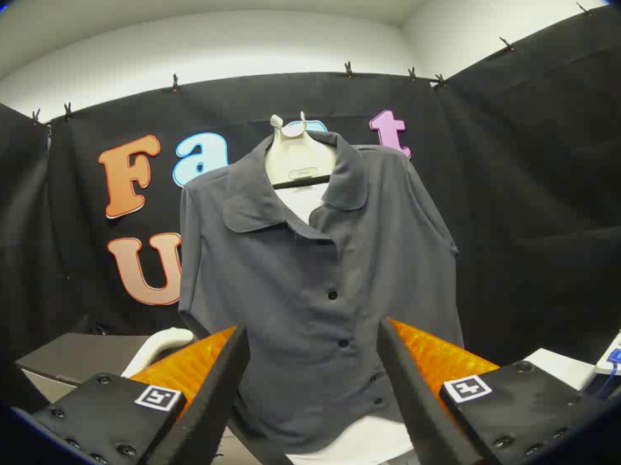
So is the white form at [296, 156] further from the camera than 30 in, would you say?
No
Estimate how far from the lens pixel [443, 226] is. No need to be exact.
16 in
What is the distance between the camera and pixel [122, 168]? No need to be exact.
34 in
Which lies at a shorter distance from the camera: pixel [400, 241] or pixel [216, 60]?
Pixel [400, 241]
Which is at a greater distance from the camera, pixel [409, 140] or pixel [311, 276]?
Pixel [409, 140]
